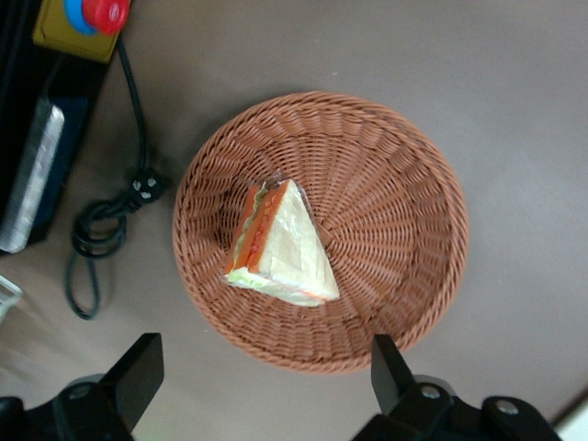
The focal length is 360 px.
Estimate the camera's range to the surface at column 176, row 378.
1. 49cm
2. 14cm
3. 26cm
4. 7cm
1. 49cm
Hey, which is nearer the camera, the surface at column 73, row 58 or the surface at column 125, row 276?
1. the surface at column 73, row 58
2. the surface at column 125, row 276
1. the surface at column 73, row 58
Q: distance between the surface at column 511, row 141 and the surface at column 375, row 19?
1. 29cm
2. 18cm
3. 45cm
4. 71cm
2. 18cm
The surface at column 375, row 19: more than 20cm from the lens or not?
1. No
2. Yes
2. Yes
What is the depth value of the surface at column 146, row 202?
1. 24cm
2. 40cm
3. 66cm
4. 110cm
2. 40cm
